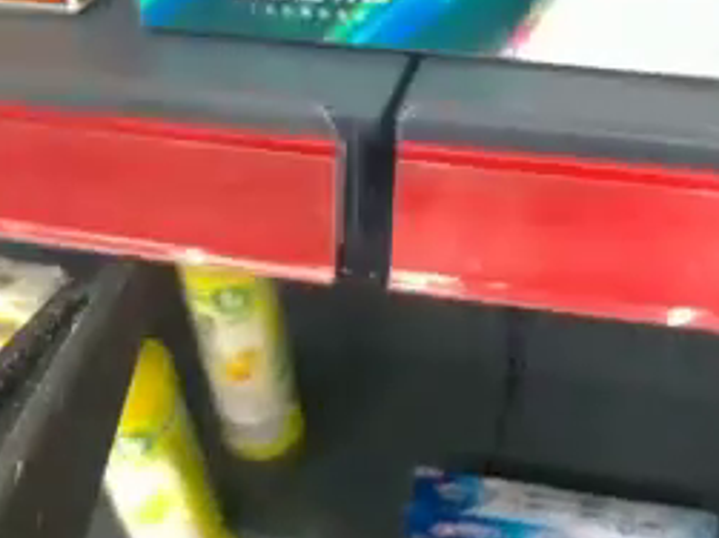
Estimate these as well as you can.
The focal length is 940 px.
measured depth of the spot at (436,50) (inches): 11
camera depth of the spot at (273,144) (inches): 10
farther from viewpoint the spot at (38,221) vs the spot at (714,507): spot at (714,507)
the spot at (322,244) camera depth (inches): 11
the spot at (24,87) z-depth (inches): 11
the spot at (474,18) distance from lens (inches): 11
